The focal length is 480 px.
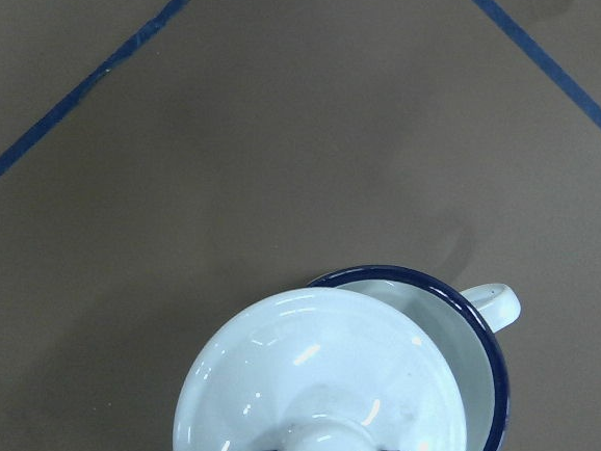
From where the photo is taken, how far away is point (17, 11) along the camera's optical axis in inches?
12.28

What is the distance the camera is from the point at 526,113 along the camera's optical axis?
30.4 centimetres

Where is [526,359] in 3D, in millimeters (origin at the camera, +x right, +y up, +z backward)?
(138, -82, -298)

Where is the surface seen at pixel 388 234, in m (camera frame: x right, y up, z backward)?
(0.055, -0.006, -0.302)

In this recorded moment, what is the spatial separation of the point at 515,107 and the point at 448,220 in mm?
83

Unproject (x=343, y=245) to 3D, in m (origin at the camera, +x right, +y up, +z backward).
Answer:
(0.027, -0.013, -0.302)

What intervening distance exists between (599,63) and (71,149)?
34.0cm

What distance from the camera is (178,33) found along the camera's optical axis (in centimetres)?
31.0

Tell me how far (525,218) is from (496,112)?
0.226 feet

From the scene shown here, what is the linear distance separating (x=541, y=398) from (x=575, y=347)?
3.8cm

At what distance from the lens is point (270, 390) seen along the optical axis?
17.0cm

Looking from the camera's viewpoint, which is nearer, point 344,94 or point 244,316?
point 244,316

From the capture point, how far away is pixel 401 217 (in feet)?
0.993

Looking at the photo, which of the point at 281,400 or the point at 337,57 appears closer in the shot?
the point at 281,400

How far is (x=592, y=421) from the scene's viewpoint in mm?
295

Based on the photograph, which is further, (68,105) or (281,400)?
(68,105)

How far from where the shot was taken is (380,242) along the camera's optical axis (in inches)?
11.88

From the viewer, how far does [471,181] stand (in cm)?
30.3

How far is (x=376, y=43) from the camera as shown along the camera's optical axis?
308 mm

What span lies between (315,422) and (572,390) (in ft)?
0.699

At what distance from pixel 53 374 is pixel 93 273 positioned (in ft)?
0.219
